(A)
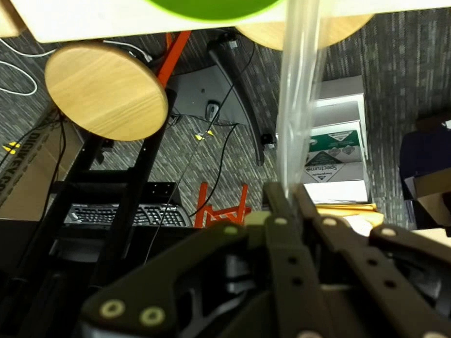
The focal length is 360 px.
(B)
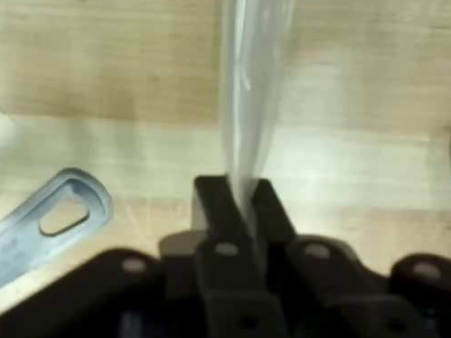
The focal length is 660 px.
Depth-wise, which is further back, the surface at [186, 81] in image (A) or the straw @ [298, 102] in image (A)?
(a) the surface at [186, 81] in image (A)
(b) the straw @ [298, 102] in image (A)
(a) the surface at [186, 81] in image (A)
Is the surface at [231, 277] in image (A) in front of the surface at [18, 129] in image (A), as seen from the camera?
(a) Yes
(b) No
(a) Yes
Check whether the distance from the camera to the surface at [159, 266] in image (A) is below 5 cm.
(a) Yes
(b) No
(b) No
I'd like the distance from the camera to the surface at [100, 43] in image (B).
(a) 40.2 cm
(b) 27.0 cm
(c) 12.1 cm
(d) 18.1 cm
(d) 18.1 cm
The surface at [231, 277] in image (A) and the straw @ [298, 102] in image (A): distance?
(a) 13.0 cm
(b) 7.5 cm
(b) 7.5 cm
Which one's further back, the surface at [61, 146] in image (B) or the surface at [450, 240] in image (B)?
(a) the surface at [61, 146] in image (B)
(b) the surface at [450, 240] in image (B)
(b) the surface at [450, 240] in image (B)
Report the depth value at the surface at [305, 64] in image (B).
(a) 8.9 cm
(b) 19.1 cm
(b) 19.1 cm
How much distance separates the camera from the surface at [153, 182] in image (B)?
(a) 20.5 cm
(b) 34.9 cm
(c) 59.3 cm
(a) 20.5 cm
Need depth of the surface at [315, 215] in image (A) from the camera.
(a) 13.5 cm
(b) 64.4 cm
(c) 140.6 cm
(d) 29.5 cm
(a) 13.5 cm
